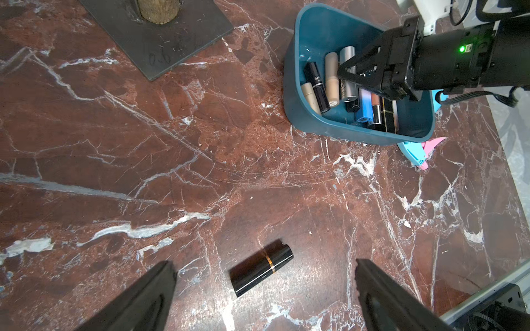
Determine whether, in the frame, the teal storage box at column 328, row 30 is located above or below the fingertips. In the frame, the teal storage box at column 328, row 30 is above the fingertips.
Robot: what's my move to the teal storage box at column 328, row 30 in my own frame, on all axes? 9.9 cm right, 13.2 cm up and 27.7 cm forward, gripper frame.
